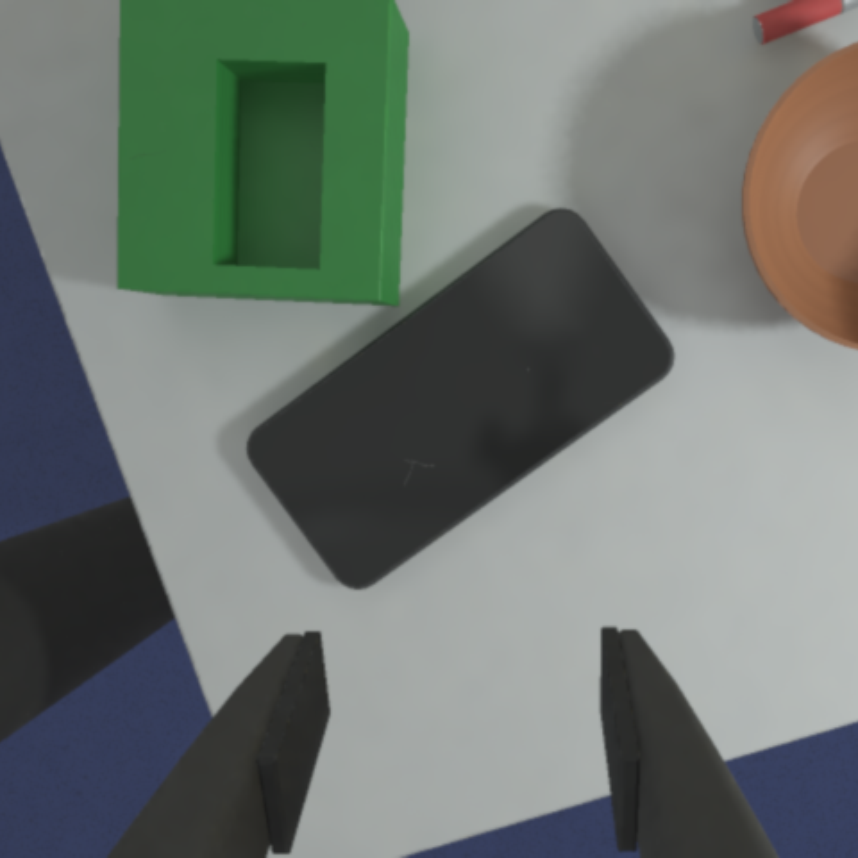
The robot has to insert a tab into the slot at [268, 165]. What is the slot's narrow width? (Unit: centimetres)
3.8 cm.
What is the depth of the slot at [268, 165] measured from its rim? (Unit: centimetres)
2.5 cm.
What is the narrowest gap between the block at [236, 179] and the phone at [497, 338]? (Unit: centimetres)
0.5 cm.
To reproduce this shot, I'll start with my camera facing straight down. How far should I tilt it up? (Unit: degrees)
9°.
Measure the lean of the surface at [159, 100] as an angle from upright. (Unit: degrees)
90°.
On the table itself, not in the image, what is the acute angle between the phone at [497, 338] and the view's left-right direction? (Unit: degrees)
36°.
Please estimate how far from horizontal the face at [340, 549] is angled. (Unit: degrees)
0°.
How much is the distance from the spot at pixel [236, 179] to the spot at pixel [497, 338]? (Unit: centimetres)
11.3 cm.
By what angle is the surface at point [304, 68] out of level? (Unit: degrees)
88°.
